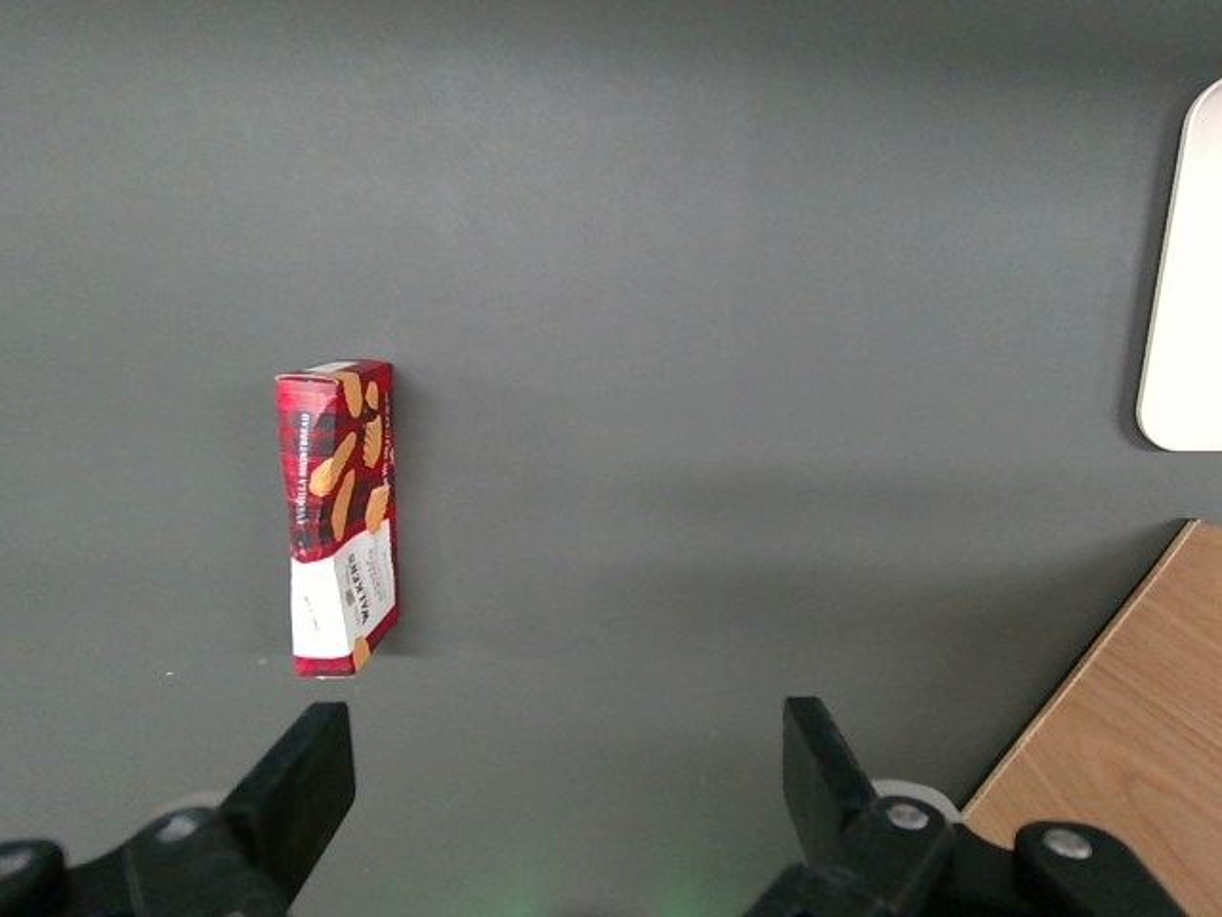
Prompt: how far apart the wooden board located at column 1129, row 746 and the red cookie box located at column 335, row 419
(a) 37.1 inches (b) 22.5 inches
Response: b

